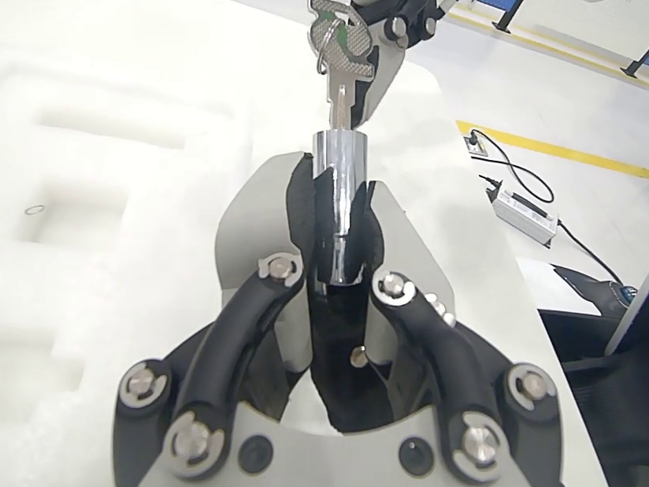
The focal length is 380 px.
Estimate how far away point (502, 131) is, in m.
1.908
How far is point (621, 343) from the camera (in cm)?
61.0
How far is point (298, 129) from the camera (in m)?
0.406
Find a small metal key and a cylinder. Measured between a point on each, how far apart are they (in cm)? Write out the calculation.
Small metal key: pixel (341, 42), depth: about 13.0 cm
Cylinder: pixel (338, 152), depth: about 12.3 cm
Offset in the image plane: about 3.9 cm
Depth offset = 13.0 - 12.3 = 0.7 cm
Straight-line distance = sqrt(offset in the image plane^2 + depth offset^2) = sqrt(3.9^2 + 0.7^2) = 4.0 cm
